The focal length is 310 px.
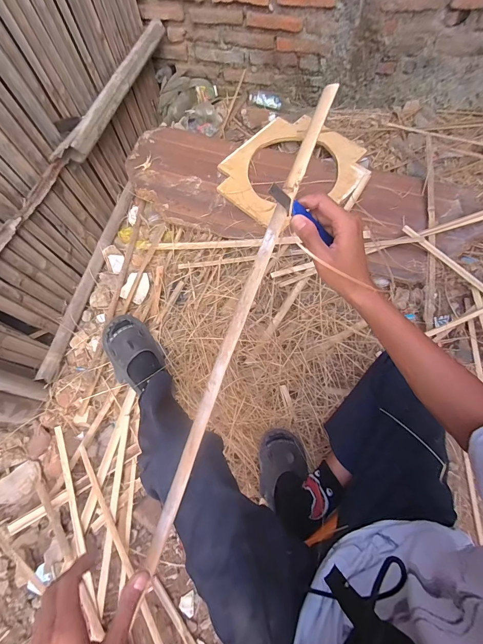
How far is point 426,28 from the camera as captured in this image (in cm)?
108.5

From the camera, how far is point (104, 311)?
3.369ft

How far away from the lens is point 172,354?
2.992ft

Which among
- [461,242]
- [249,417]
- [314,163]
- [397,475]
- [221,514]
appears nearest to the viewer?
[221,514]

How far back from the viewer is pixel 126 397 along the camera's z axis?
0.899 m

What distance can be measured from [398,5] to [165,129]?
2.961 ft

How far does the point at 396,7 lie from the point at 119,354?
55.94 inches

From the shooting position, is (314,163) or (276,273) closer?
(276,273)

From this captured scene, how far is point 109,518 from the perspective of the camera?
0.784m

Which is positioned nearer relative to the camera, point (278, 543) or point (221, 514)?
point (221, 514)

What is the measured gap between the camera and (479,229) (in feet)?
3.345

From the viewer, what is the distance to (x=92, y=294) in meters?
1.039

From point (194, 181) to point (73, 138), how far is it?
0.421 m

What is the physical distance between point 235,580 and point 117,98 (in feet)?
4.237

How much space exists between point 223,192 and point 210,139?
0.997 ft

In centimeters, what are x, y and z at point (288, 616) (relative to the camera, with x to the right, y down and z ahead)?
(6.6, 41.6, 44.3)

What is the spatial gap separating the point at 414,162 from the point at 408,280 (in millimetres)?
510

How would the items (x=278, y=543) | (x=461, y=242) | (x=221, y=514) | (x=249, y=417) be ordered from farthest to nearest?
(x=461, y=242)
(x=249, y=417)
(x=278, y=543)
(x=221, y=514)

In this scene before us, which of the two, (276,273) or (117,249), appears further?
(117,249)

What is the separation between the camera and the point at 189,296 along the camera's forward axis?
101.1 cm

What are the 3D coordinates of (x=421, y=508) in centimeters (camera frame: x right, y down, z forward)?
(32.9, 34.1, 57.3)

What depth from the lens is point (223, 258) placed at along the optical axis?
41.52 inches

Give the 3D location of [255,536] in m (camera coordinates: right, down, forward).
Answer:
(0.020, 0.315, 0.460)
